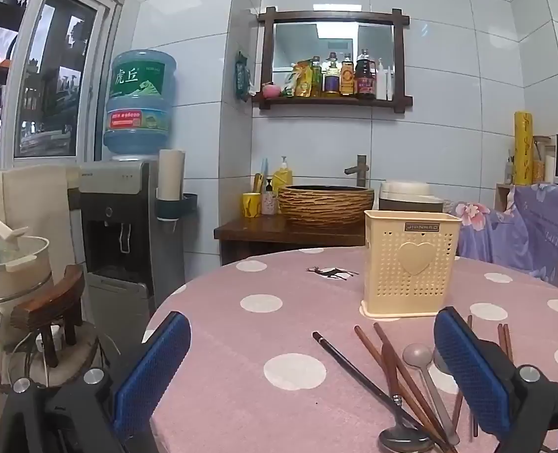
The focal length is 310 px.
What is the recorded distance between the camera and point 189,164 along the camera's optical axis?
113.5 cm

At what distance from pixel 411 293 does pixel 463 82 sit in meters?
1.358

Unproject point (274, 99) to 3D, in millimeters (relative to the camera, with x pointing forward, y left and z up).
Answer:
(1342, 29, 595)

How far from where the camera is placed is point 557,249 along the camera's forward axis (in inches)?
28.17

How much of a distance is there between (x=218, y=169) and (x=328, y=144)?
57.5cm

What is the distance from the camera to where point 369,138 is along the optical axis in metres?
1.359

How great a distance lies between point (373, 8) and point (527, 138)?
1.011 m

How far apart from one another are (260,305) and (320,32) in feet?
4.632

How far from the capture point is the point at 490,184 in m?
1.266

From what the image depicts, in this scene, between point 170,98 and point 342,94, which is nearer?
point 170,98

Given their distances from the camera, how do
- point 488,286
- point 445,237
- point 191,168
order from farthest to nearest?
point 191,168
point 488,286
point 445,237

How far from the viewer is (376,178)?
1.388 meters

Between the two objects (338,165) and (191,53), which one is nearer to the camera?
(191,53)

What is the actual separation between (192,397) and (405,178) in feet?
4.466

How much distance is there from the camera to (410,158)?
4.383 ft

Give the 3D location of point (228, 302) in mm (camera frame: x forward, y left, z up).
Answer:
(487, 85, -125)

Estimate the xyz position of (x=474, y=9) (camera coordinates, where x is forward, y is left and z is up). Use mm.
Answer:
(1084, -1029, 1209)

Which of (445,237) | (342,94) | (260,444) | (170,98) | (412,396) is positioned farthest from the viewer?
(342,94)

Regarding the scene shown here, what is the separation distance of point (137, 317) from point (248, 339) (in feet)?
2.568

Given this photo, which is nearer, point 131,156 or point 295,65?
point 131,156

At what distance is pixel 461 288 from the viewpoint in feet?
1.646

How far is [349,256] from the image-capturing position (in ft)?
2.415

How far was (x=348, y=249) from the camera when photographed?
80.5cm
